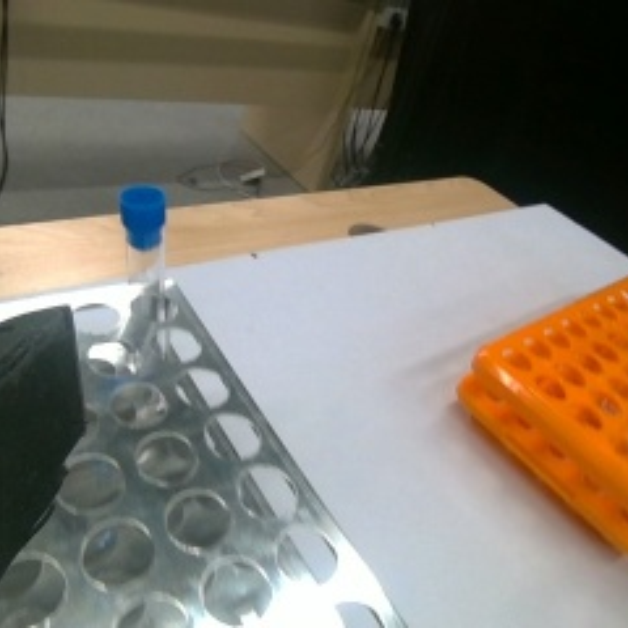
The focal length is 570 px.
Q: If the left half of the photo were blacked out, could you still see the blue cap @ (139, 197)?
A: no
Q: If the blue cap @ (139, 197) were knocked straight sideways toward the farther of the photo's left and right edges, which edge would it head for, right or left?
A: right
Q: To move the orange rack @ (553, 383) toward the frame edge it is already nearest, should the wrist yaw left or right?
A: left
